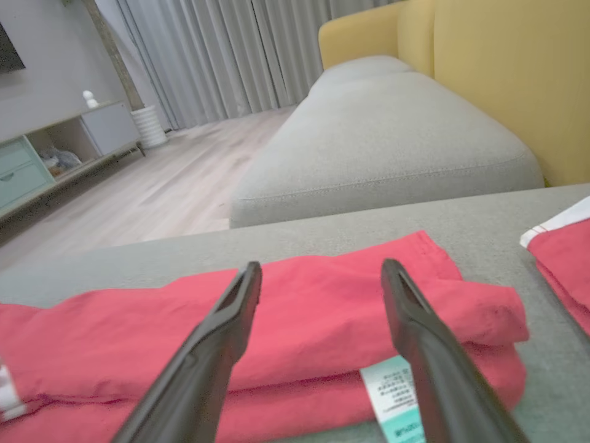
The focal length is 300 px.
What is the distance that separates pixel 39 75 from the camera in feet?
7.92

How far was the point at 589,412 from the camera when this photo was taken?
0.367ft

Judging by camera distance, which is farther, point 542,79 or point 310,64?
point 310,64

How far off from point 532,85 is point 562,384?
0.60 metres

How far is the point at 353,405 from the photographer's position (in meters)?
0.14

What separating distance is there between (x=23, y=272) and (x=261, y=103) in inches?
135.49

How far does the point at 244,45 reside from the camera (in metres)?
3.33

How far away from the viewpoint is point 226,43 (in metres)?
3.35

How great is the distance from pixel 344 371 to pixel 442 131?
52.7 centimetres

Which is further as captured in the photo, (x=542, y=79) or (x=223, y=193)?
(x=223, y=193)

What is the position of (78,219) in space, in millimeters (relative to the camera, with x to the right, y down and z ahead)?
(-1236, -10, 1805)

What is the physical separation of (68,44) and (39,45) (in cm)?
28.7

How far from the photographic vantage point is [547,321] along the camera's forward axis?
15.4 cm

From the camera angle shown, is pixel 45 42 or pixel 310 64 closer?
pixel 45 42

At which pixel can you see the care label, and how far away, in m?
(397, 394), 0.133 m

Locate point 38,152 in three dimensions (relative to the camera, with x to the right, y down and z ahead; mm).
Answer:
(-1857, -499, 2307)

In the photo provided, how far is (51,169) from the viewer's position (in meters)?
2.21

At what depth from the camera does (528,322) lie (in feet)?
0.51
